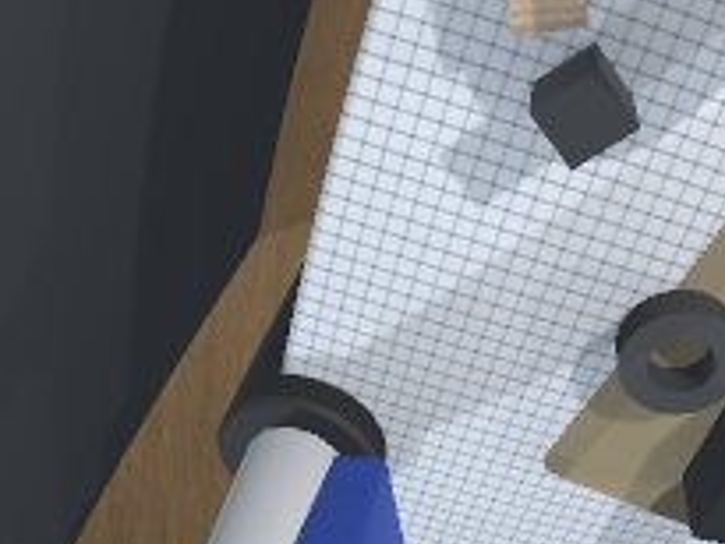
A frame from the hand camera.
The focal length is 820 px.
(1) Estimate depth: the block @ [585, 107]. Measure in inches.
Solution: Approximately 11.0 in.
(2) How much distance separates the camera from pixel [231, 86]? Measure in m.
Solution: It's roughly 0.799 m from the lens.
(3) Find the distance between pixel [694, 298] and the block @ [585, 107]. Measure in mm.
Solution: Just about 116 mm.
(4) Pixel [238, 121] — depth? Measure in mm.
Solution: It's roughly 874 mm from the lens.
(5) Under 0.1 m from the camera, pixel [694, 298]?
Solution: No.
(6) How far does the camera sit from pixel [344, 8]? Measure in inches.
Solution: Estimated at 39.1 in.
